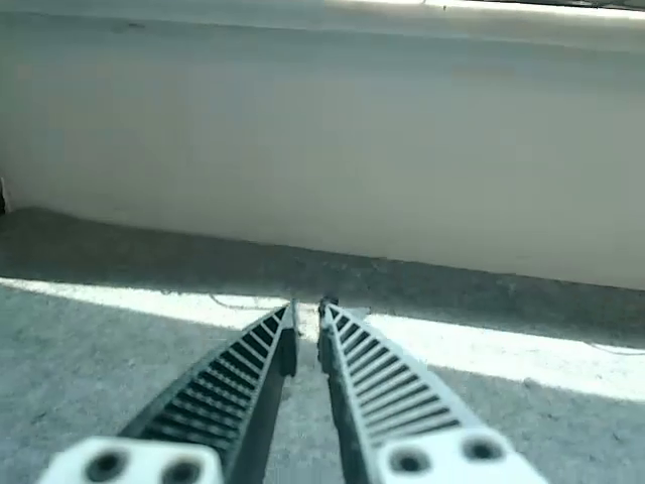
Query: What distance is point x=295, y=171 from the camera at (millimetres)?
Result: 508 millimetres
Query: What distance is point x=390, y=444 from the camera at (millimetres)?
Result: 75 millimetres
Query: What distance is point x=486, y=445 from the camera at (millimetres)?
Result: 75 millimetres
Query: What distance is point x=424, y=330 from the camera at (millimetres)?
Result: 414 millimetres
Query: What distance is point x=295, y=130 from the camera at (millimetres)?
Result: 488 millimetres
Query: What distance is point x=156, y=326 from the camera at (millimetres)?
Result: 403 millimetres
